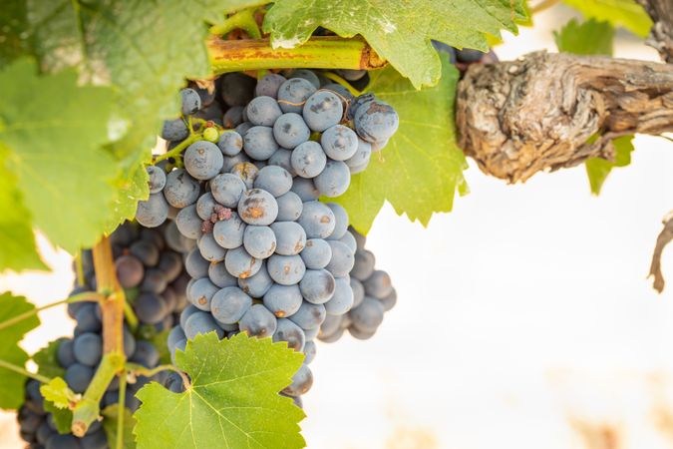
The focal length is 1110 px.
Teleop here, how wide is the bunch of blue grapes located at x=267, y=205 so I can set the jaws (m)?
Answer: 0.076 metres.
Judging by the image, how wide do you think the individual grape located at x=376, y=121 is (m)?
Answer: 0.017 metres.
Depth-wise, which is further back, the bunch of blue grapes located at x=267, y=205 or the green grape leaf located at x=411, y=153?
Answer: The green grape leaf.
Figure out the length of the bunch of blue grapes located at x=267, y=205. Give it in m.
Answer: 0.121 metres.
